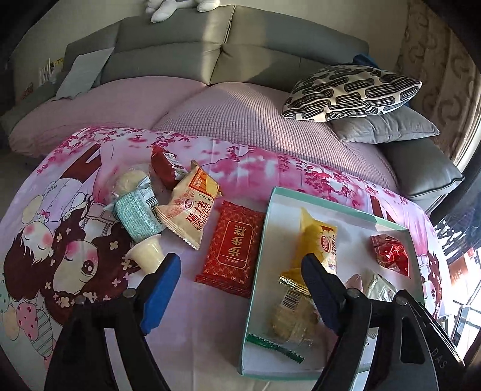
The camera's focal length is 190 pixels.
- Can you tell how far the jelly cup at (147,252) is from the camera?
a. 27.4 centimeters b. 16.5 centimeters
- b
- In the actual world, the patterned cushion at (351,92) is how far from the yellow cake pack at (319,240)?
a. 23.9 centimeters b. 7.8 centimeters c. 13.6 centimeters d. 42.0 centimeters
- d
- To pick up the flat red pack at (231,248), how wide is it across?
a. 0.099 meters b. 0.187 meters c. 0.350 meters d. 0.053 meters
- d
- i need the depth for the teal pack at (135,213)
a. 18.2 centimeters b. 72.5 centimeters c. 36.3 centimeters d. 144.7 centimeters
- a
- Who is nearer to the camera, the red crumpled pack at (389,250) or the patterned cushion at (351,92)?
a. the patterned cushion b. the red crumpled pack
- b
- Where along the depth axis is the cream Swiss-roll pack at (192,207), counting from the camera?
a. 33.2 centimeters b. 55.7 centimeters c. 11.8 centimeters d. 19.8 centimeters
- d
